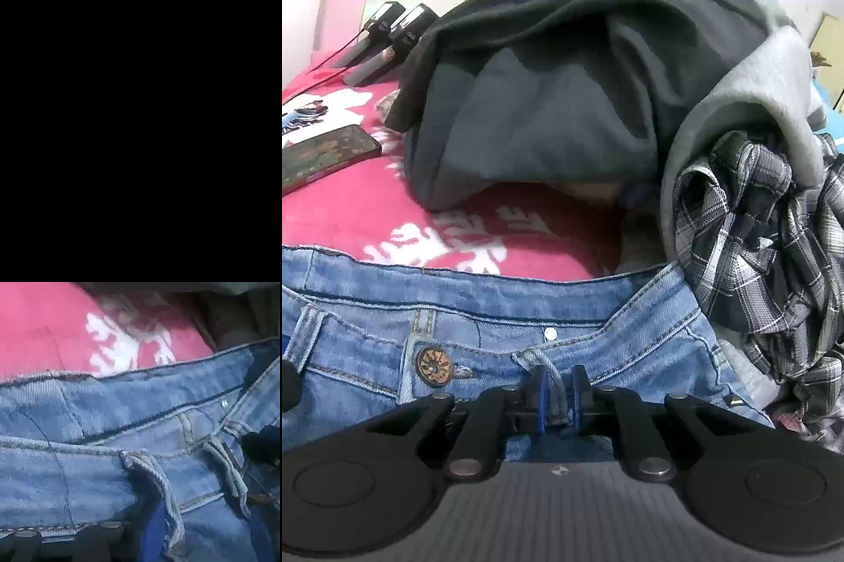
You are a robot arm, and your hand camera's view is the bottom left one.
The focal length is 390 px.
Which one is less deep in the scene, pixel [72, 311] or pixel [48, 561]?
pixel [48, 561]
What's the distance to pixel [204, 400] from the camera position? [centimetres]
25.1 centimetres
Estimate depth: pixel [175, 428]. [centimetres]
21.3 centimetres
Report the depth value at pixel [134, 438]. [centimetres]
18.8 centimetres
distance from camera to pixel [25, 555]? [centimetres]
8.9 centimetres
